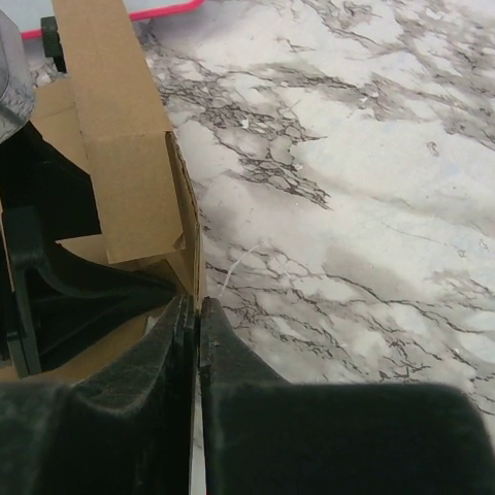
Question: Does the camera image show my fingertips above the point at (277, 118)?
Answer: No.

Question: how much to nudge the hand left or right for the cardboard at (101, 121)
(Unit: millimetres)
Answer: 32 mm to the left.

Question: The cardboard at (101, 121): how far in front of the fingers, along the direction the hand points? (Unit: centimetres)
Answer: Roughly 4.5 cm.

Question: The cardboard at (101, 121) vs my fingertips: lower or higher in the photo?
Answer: Higher.

